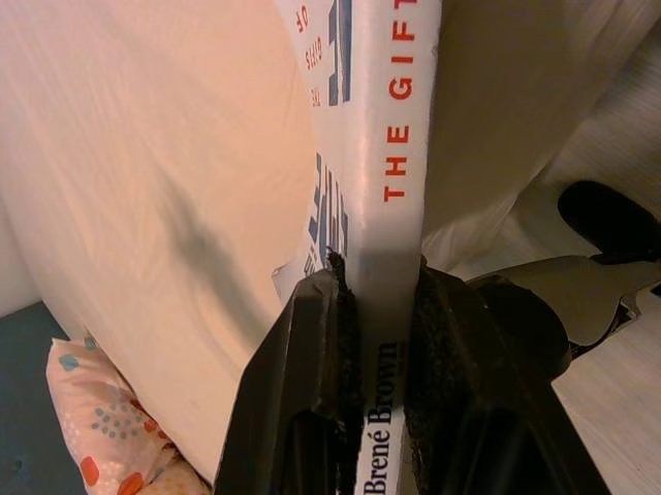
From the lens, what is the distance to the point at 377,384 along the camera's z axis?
83 mm

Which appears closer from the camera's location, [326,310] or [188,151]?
[326,310]

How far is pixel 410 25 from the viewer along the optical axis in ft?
0.211

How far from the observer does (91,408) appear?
94.5 centimetres

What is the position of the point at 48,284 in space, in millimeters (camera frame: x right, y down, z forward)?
(-679, 99, 995)

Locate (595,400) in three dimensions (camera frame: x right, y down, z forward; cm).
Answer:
(42.4, 25.3, 66.3)

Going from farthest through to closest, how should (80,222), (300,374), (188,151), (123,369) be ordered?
(123,369) → (80,222) → (188,151) → (300,374)

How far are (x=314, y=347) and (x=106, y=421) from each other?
1.085 metres

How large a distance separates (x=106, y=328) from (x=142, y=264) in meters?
0.377

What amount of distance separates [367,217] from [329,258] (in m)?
0.028

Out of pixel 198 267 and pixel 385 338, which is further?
pixel 198 267

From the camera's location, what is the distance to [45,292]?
42.64 inches

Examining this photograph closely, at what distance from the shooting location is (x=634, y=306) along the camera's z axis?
44.9 centimetres

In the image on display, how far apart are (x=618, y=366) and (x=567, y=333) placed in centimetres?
41.7

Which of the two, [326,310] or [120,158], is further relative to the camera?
[120,158]

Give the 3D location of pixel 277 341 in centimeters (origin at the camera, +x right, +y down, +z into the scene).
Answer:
(-0.9, 1.6, 6.9)

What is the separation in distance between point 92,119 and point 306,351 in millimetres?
406

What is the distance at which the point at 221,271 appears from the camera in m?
0.350

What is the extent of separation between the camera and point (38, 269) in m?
0.977

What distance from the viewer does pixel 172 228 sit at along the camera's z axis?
372mm

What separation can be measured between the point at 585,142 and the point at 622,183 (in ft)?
0.240

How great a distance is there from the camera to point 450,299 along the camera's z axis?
7.4 centimetres

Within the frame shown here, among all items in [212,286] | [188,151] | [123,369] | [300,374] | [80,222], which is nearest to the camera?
[300,374]
